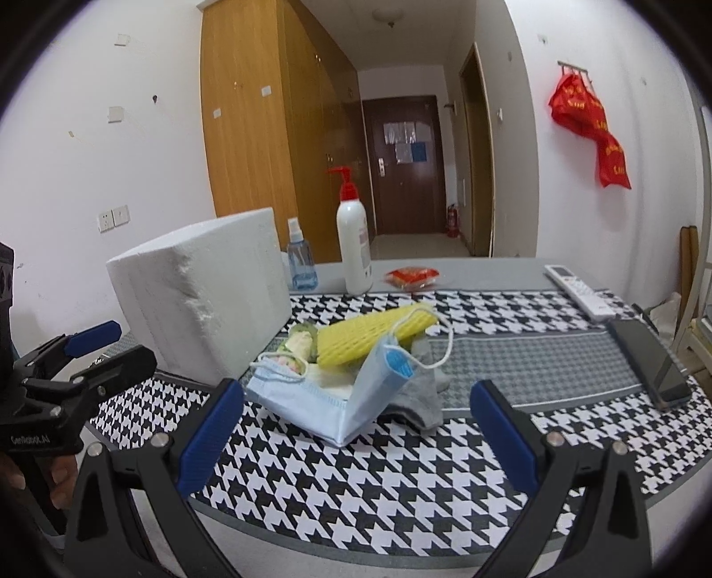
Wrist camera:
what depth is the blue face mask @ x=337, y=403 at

It's about 8.8 in away.

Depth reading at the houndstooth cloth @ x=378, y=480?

The houndstooth cloth @ x=378, y=480 sits about 6.3 in away.

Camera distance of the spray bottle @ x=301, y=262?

18.2 in, roughly.

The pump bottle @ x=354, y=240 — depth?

Around 15.5 in.

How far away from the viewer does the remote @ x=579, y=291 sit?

12.3 in or so.

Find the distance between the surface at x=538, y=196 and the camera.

Roughly 40.6 in from the viewpoint.

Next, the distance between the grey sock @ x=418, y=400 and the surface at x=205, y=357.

It's about 8.1 in.

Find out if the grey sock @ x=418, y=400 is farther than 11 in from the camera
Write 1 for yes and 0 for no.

0

